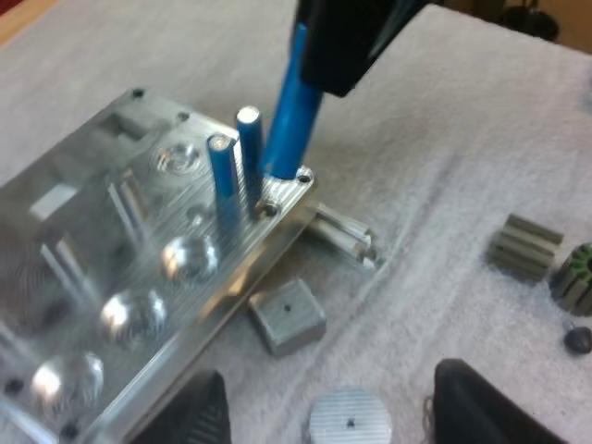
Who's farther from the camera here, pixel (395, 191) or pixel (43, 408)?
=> Pixel (395, 191)
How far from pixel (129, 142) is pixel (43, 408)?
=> 8.0 inches
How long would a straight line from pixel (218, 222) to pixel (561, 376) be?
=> 10.0 inches
